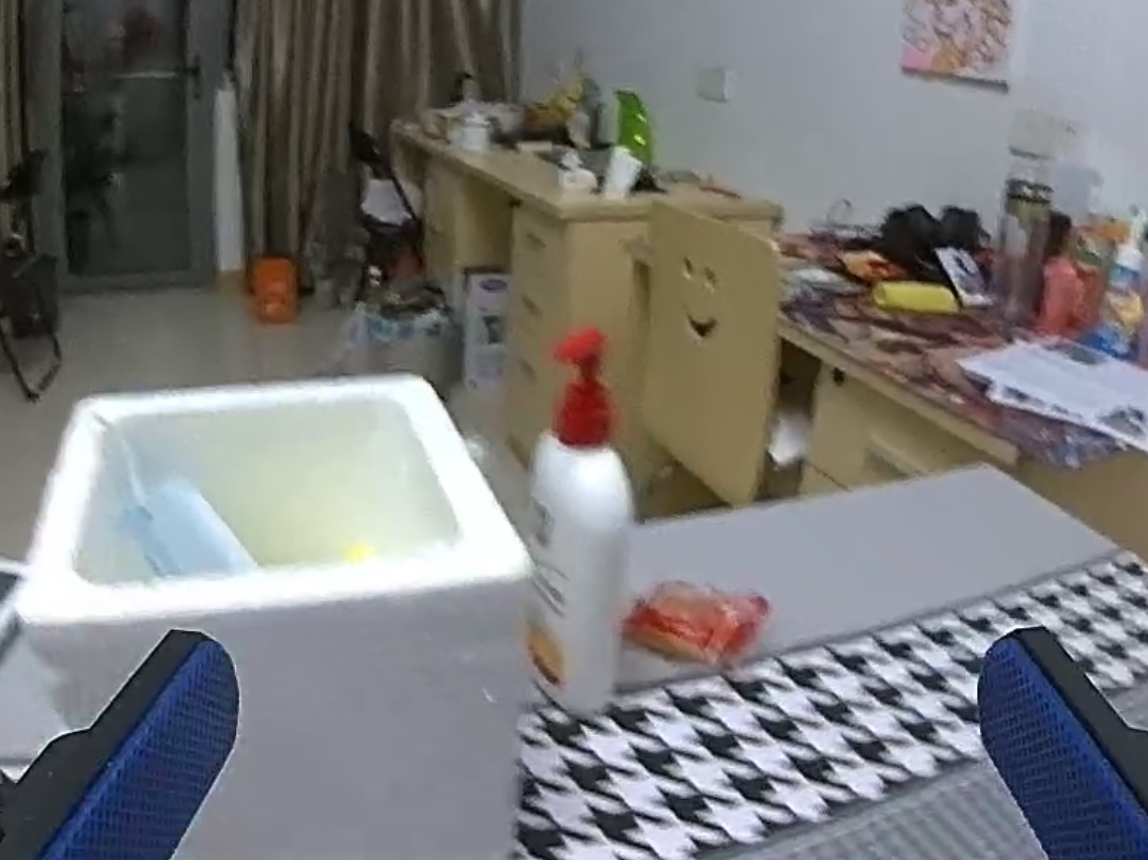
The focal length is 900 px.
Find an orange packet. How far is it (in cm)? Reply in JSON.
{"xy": [695, 621], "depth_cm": 50.4}
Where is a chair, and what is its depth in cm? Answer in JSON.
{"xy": [716, 322], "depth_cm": 133.5}
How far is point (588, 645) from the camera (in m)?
0.437
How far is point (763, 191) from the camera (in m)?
2.229
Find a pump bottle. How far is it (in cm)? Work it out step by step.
Location: (581, 526)
Edge pixels: (536, 519), (635, 519)
Span in pixels = 635 - 536 = 99 px
True span: about 4.8 cm
Depth = focal length * true span / span in pixels = 900 * 4.8 / 99 = 43.6 cm
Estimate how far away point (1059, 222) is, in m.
1.290
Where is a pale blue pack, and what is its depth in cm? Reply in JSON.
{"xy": [169, 526], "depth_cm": 36.5}
